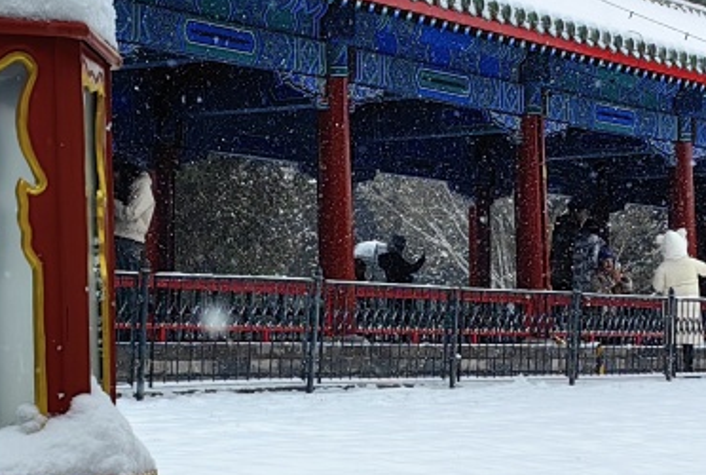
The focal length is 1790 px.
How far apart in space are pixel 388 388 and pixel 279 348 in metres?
0.92

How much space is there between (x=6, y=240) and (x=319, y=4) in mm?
13004

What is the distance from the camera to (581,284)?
20.8 meters

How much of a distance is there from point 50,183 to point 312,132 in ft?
57.4

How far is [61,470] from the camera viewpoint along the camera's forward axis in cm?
290

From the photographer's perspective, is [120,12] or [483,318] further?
[483,318]

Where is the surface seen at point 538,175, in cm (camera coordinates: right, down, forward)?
(197, -66, 1918)

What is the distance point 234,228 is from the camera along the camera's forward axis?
30.9m

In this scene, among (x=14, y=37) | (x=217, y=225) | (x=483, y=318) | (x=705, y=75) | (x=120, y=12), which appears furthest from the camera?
(x=217, y=225)

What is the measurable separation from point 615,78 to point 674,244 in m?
2.23

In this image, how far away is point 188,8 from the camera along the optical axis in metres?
14.7

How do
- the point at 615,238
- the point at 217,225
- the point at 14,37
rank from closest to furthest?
the point at 14,37 < the point at 217,225 < the point at 615,238

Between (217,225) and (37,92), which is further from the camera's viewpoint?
(217,225)

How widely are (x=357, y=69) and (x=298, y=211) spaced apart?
2181 centimetres

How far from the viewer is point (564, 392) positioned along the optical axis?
48.3 feet

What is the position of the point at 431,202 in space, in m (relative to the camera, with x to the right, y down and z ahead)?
(2.15, -0.97, 49.33)

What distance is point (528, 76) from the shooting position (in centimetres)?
1915

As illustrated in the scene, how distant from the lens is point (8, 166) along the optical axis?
3053 millimetres

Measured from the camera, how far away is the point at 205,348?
44.5ft

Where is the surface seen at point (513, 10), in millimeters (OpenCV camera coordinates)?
(1486, -2101, 16615)

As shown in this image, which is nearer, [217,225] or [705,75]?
[705,75]

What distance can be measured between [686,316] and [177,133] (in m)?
5.58

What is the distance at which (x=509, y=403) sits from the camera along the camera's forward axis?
43.4 feet
